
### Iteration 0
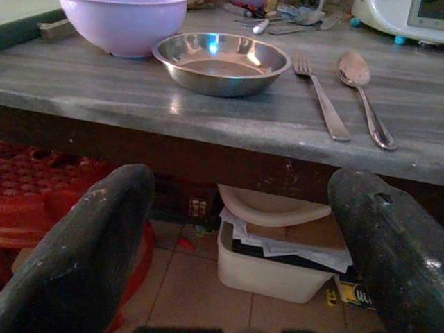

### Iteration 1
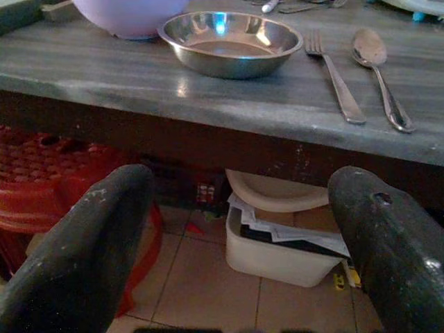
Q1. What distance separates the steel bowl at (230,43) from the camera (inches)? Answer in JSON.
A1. {"value_in": 12.3}

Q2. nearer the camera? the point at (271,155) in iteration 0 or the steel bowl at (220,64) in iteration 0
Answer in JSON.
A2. {"value": "point at (271,155) in iteration 0"}

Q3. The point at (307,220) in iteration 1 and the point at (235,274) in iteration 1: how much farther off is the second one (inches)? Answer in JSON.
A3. {"value_in": 6.5}

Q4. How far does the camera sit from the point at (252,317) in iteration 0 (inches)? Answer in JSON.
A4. {"value_in": 30.9}

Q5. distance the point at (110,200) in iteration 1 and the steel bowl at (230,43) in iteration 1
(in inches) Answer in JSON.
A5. {"value_in": 11.2}

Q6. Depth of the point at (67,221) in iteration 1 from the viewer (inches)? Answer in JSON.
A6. {"value_in": 2.6}

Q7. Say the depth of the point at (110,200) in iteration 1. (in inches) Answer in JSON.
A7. {"value_in": 2.8}

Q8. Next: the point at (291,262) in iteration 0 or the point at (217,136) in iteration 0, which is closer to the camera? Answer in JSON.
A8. {"value": "point at (217,136) in iteration 0"}

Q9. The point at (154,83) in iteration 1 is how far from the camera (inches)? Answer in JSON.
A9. {"value_in": 9.7}

